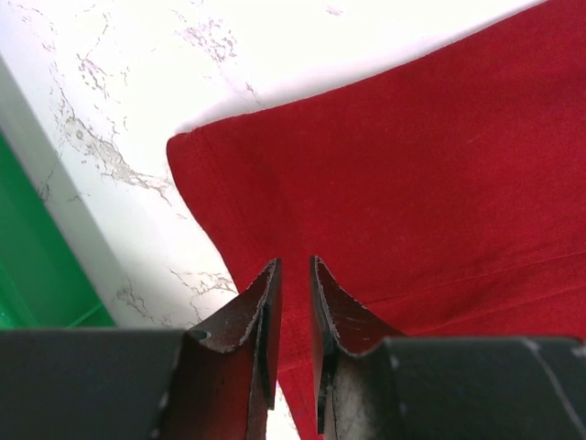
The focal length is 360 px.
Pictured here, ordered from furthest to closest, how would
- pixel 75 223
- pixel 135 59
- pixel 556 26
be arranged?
pixel 75 223 → pixel 135 59 → pixel 556 26

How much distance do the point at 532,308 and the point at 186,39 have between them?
0.701ft

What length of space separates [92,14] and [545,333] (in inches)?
10.76

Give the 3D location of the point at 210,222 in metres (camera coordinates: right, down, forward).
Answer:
(-0.046, 0.000, 0.189)

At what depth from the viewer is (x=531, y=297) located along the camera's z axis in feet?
0.581

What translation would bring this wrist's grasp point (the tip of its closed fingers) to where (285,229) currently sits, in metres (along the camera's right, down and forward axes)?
(-0.005, -0.014, 0.035)

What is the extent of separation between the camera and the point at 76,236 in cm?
20.5

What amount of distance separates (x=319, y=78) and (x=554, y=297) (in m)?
0.156

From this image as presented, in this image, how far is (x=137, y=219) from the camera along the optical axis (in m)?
0.196

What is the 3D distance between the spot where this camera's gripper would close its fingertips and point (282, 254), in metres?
0.040

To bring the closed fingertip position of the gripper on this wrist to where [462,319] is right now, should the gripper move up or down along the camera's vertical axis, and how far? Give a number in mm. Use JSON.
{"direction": "down", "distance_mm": 32}

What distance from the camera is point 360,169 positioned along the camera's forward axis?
0.171 m

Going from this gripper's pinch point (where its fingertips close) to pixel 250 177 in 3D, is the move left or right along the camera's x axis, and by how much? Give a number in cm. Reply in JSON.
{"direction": "left", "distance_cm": 2.2}

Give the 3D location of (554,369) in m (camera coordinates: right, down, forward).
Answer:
(0.023, 0.013, 0.032)

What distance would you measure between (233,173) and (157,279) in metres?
0.080

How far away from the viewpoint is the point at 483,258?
176 mm

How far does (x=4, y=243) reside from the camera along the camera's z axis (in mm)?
164

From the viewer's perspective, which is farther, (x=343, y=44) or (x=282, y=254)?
(x=282, y=254)

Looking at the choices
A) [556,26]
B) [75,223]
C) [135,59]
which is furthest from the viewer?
[75,223]

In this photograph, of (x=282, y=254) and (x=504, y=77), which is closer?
(x=504, y=77)

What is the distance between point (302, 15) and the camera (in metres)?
0.157

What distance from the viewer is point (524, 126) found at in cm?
15.7

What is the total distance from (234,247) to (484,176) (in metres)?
0.128

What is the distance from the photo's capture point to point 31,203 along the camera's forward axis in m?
0.192

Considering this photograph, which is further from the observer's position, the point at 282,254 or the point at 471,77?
the point at 282,254

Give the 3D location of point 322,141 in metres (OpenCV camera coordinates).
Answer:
(0.012, -0.038, 0.170)

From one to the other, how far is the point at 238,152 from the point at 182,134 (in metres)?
0.030
